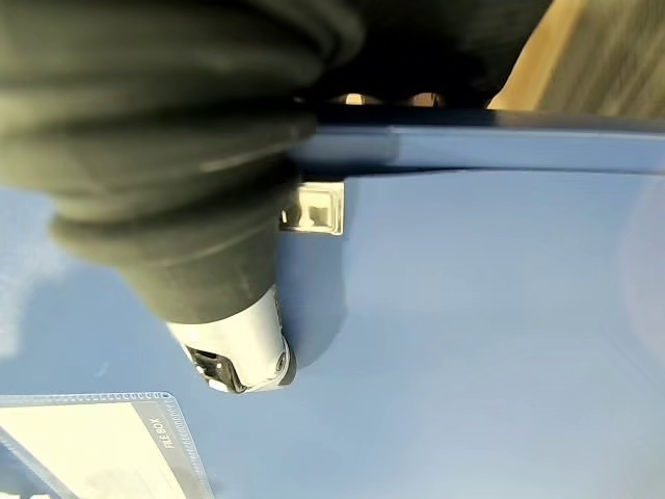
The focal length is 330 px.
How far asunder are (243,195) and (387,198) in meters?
0.038

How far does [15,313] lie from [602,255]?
0.721ft

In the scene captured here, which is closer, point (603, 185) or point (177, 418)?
point (603, 185)

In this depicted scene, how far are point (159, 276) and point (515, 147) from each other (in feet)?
0.278

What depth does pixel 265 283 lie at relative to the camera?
3.19 inches

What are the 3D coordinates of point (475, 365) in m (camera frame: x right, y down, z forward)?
(0.057, 0.036, 0.118)

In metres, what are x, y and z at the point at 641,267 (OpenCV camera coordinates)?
(0.092, 0.001, 0.092)

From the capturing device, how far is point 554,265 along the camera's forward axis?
0.095 metres

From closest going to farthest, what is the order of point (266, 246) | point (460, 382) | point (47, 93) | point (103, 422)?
point (47, 93) → point (266, 246) → point (460, 382) → point (103, 422)

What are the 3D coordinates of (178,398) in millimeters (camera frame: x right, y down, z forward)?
(-56, 54, 133)

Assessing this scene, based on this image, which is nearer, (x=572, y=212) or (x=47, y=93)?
(x=47, y=93)

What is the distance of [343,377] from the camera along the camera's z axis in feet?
0.398

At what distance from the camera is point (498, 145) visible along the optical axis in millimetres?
76

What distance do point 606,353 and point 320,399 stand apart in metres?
0.101

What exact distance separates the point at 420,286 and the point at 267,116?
6.7 centimetres

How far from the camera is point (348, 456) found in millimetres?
152

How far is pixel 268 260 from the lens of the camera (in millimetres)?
78

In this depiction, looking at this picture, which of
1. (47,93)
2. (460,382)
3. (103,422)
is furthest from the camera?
(103,422)

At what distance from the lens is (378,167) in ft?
0.263

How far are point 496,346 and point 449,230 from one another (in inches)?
2.00

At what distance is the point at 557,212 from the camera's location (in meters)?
0.086

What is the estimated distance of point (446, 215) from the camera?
0.087 metres

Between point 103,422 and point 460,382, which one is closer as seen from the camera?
point 460,382
